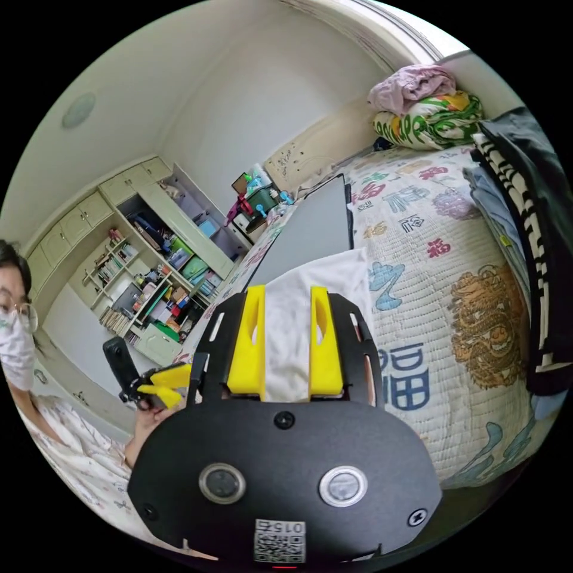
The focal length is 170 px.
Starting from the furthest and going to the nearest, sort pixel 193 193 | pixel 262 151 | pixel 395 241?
pixel 193 193 > pixel 262 151 > pixel 395 241

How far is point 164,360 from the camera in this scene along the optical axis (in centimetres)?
236.4

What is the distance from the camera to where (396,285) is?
339 millimetres

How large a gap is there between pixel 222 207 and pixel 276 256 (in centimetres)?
318.9

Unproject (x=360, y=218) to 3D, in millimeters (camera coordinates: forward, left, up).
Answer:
(624, -309, 316)

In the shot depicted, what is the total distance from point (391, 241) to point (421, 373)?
0.376 meters

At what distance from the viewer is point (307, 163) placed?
7.064 feet

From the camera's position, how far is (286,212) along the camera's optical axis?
1.882 m

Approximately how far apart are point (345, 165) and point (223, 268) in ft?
10.137

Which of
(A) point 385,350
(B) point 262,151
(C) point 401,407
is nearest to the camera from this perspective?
(C) point 401,407

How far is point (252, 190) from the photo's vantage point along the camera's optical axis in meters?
2.448

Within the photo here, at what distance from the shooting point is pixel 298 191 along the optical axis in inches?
80.96

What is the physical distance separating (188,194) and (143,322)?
2.991 meters

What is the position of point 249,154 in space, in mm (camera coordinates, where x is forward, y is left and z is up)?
(2337, 651, 2461)

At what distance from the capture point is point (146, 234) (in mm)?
2435

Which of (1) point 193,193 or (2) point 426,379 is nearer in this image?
(2) point 426,379

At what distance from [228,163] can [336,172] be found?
2100mm

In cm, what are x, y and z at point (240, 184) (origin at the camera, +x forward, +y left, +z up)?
(274.7, 88.3, 208.8)

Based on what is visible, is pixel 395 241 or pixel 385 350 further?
pixel 395 241

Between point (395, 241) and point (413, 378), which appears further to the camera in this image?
point (395, 241)

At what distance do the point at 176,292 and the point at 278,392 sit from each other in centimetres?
336.3

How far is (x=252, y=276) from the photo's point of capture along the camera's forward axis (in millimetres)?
965

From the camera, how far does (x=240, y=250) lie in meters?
4.121
